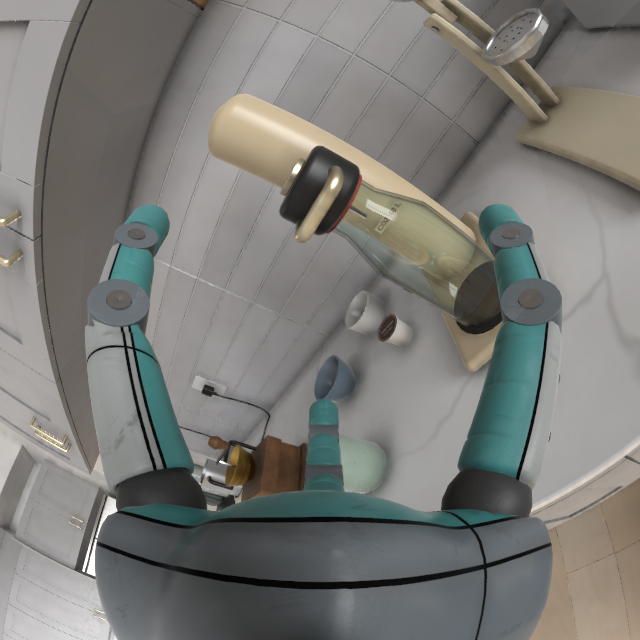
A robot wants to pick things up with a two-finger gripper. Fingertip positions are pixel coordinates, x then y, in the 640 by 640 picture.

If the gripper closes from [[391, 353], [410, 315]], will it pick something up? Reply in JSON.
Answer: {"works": true}

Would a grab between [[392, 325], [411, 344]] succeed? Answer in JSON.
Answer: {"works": true}

